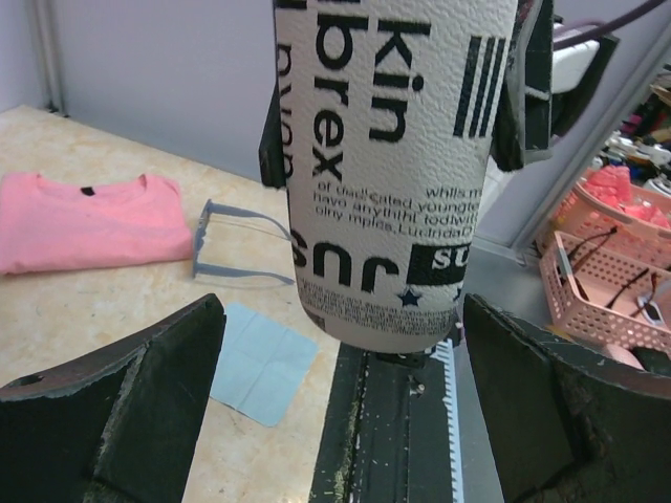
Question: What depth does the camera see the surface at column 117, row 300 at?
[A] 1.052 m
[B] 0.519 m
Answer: [B] 0.519 m

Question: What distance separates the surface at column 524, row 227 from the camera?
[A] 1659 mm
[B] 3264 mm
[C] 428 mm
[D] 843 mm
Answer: [D] 843 mm

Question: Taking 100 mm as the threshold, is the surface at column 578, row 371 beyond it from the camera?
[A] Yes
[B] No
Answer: [B] No

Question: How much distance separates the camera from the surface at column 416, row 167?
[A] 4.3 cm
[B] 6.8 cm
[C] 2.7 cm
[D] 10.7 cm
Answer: [D] 10.7 cm

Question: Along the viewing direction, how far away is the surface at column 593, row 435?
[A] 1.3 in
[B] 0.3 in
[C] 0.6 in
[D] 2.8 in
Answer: [D] 2.8 in

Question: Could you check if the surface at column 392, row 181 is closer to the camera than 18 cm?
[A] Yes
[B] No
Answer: [A] Yes

